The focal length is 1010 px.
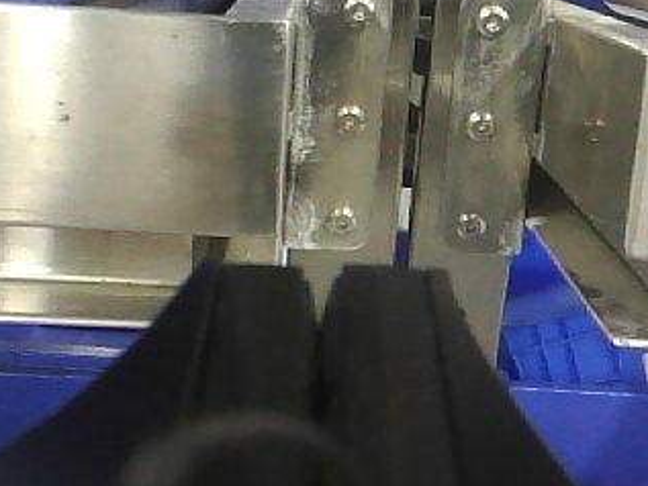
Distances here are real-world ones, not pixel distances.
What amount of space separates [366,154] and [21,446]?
336 millimetres

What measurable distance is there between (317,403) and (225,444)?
0.038 ft

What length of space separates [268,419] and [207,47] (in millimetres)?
213

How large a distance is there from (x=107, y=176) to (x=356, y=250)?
0.159 meters

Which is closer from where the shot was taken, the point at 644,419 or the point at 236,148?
the point at 236,148

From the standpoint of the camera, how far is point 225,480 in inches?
3.06

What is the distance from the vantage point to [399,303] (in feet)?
0.346

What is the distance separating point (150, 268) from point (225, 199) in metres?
0.048

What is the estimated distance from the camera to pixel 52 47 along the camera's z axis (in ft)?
0.906

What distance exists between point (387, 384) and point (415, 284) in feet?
0.066

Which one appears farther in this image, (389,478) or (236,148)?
(236,148)

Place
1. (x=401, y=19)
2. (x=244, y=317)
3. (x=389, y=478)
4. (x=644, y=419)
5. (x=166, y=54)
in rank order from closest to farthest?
(x=389, y=478) → (x=244, y=317) → (x=166, y=54) → (x=401, y=19) → (x=644, y=419)

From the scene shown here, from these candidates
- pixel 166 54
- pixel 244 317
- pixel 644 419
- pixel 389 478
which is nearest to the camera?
pixel 389 478

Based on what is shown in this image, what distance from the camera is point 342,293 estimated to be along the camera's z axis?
4.25 inches

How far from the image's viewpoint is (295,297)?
0.106 meters

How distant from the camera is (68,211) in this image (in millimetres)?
291

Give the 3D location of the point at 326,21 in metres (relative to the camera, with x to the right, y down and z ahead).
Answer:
(0.001, -0.085, 0.383)

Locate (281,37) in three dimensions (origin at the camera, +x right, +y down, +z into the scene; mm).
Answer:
(-13, -61, 294)

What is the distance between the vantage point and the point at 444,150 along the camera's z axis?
1.406ft

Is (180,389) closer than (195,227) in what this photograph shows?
Yes

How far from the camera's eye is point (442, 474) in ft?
0.263

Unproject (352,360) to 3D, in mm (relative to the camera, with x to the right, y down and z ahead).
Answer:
(3, 11, 96)

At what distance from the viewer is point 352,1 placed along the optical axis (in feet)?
1.248
